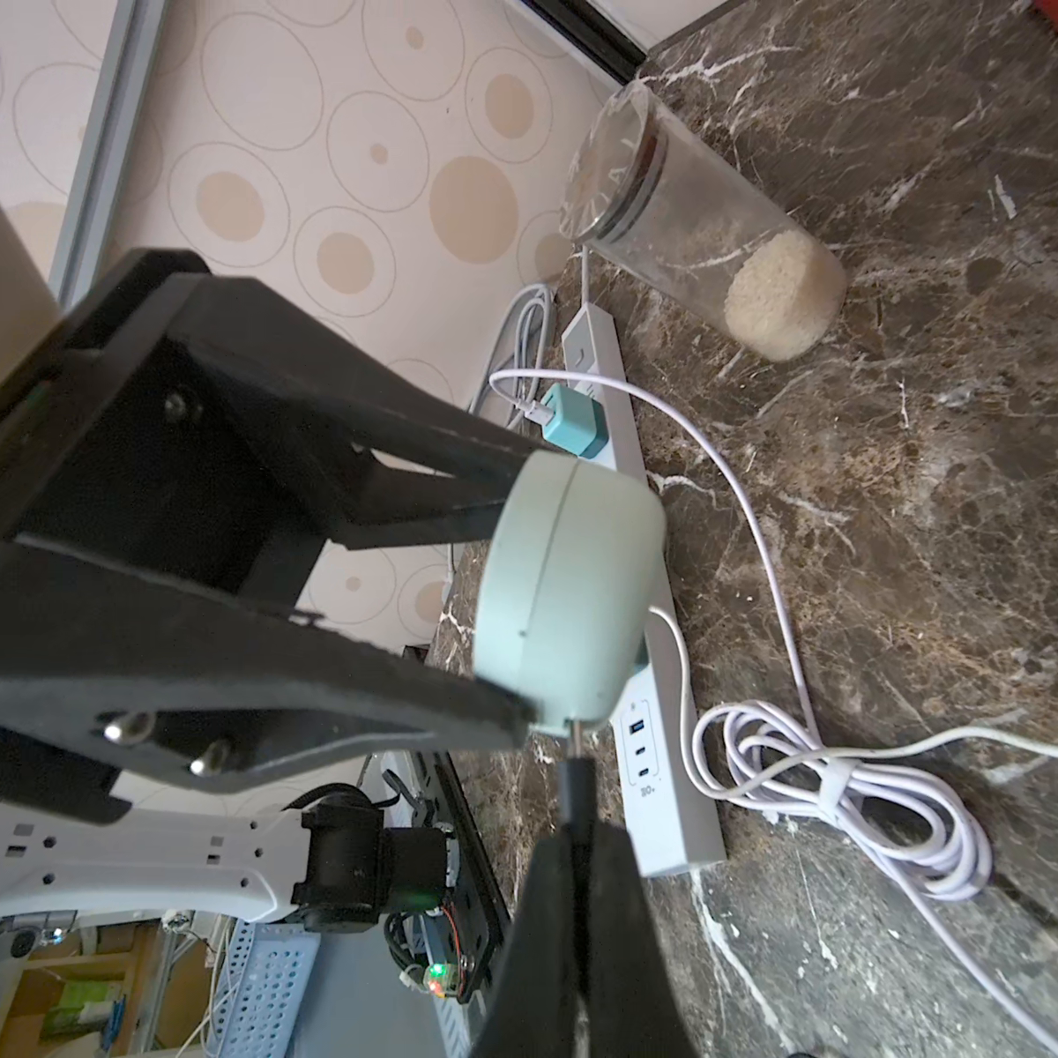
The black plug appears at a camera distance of 3.7 inches.
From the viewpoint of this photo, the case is 3.5 inches away.
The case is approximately 1.0 inches in width.
